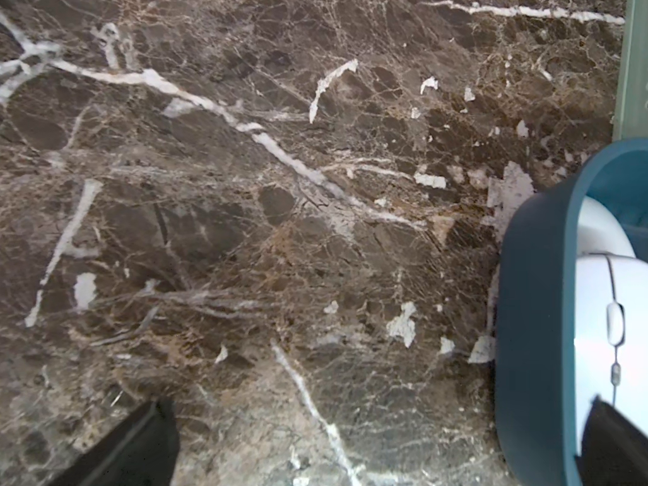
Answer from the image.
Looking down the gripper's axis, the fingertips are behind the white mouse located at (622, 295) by 72 millimetres.
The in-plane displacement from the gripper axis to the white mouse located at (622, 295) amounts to 101 millimetres right and 28 millimetres down.
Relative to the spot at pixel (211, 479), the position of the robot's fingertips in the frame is higher.
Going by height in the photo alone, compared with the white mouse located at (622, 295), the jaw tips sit lower.
